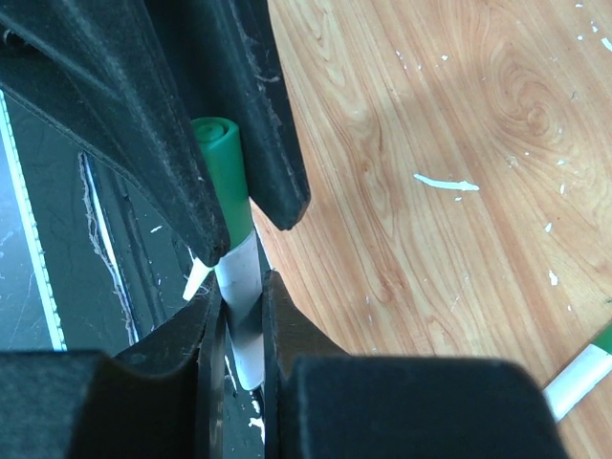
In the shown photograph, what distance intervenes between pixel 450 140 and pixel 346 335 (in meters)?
0.123

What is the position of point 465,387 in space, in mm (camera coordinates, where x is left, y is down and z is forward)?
(-12, 12, 33)

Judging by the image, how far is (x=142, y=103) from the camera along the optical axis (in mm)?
65

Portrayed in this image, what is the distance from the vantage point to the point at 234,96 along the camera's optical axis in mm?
79

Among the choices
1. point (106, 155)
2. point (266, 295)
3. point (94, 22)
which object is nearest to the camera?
point (94, 22)

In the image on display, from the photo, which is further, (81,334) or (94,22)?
(81,334)

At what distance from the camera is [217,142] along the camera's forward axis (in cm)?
8.0

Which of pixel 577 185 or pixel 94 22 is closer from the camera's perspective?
pixel 94 22

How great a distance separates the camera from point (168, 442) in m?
0.058

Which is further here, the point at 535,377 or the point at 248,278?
the point at 535,377

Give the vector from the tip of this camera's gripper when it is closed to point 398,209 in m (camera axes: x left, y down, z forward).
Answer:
(-0.072, -0.030, 0.090)

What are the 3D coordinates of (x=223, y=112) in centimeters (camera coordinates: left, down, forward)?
(1.8, -2.5, 8.6)

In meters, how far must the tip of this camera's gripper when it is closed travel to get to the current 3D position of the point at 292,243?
0.099

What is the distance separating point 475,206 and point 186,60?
18.6 centimetres

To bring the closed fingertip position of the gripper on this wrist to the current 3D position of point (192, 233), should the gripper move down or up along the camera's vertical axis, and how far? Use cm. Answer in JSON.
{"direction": "up", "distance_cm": 1.8}

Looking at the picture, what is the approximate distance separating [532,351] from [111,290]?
24.7 cm

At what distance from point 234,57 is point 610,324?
0.743 ft

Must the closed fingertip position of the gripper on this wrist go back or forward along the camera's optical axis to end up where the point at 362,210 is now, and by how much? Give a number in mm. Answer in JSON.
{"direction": "forward", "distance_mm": 93}

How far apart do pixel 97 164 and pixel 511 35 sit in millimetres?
269

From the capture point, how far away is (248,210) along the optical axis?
9.4 cm

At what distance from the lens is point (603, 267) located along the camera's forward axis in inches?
8.55

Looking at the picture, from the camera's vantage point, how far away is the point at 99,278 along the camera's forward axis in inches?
10.38

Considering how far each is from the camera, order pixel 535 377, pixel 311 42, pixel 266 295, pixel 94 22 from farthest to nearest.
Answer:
pixel 311 42 > pixel 535 377 > pixel 266 295 > pixel 94 22

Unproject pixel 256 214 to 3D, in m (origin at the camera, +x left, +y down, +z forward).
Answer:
(0.031, -0.009, 0.253)

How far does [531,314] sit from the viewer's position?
0.723 ft

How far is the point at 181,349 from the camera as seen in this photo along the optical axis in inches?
3.01

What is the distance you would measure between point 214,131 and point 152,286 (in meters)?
0.203
